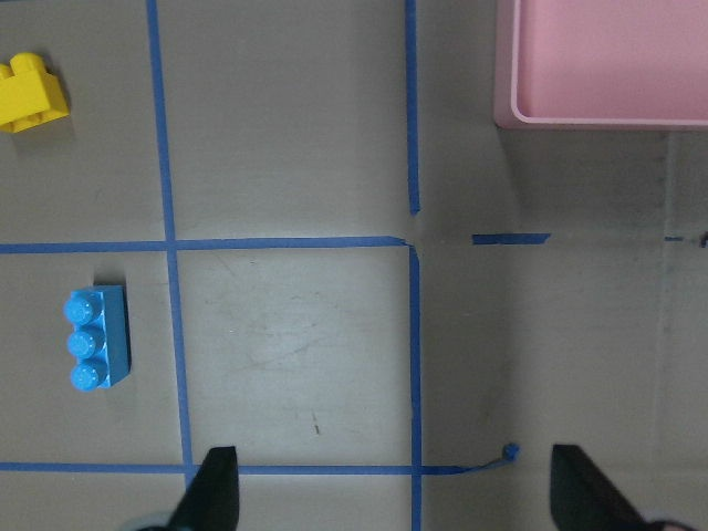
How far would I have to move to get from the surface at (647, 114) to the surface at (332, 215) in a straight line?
approximately 0.31 meters

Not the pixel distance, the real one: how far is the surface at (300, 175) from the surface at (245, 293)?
approximately 0.13 meters

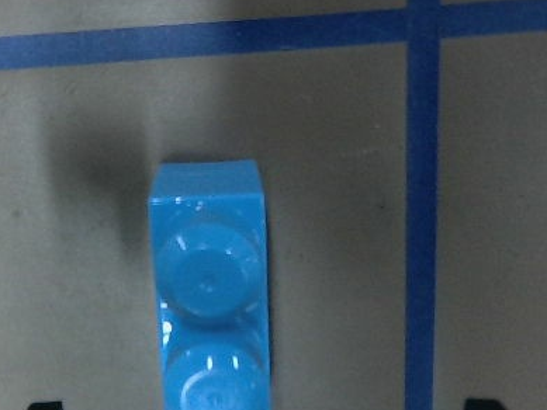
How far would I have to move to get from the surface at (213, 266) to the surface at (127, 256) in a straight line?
approximately 0.05 meters

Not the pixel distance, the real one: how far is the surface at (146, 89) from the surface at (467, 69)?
approximately 0.09 meters

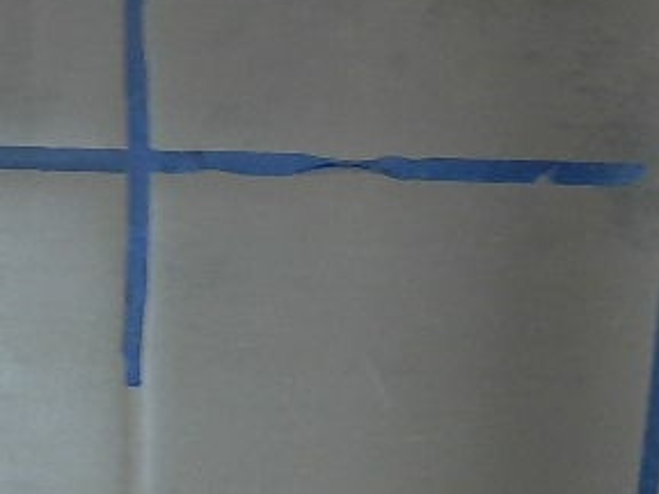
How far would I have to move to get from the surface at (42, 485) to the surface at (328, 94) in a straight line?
approximately 0.22 meters

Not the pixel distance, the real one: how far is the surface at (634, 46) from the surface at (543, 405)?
approximately 0.16 meters

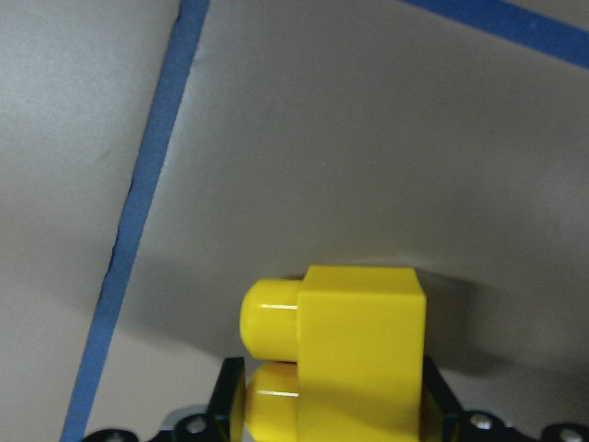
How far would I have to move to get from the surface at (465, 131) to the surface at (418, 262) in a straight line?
approximately 0.05 meters

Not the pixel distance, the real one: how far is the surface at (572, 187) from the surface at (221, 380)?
approximately 0.13 meters

